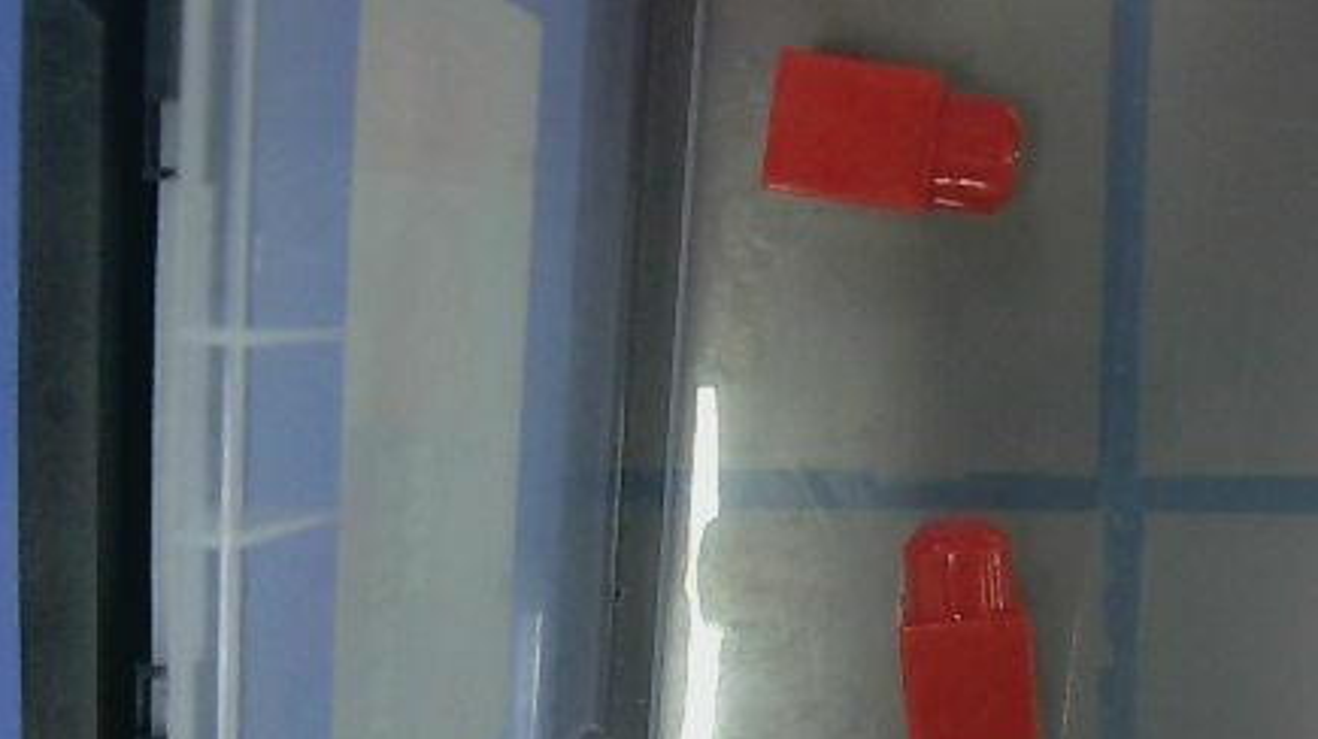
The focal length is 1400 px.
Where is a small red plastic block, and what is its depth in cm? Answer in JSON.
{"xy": [968, 625], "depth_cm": 32.7}
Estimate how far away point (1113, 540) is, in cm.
36.2
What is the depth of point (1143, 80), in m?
0.343
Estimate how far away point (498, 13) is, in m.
0.262
